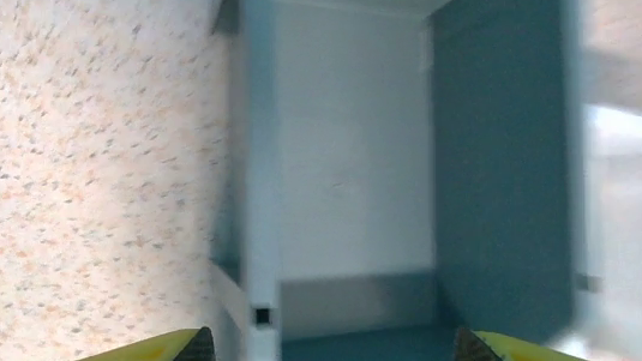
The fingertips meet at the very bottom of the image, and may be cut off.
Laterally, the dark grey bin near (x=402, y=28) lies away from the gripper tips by 4 centimeters right.
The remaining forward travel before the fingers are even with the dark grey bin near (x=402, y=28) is 25 centimeters.
